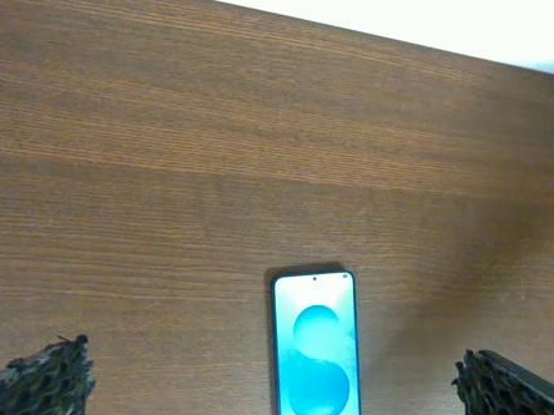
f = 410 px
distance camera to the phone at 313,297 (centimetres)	34.9
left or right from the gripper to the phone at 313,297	right
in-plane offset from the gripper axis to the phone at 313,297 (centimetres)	right: 2.7, then down: 13.7
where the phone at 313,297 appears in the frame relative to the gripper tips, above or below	above
